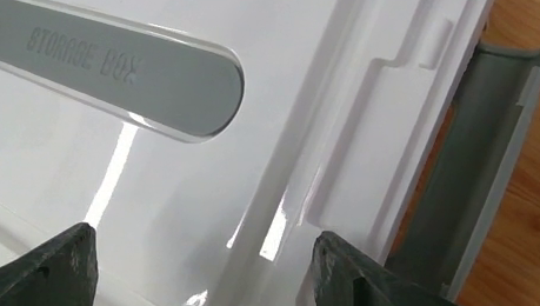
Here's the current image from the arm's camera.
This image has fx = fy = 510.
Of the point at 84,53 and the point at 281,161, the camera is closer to the point at 281,161.
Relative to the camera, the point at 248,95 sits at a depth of seventeen centimetres.
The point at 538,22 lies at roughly twenty-nine centimetres from the camera.
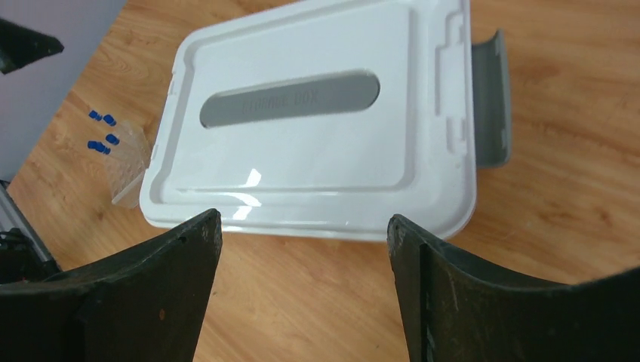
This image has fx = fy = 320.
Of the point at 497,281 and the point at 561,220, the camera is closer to the point at 497,281.
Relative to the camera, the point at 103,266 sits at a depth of eight centimetres.
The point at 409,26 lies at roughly twenty-four centimetres from the camera.
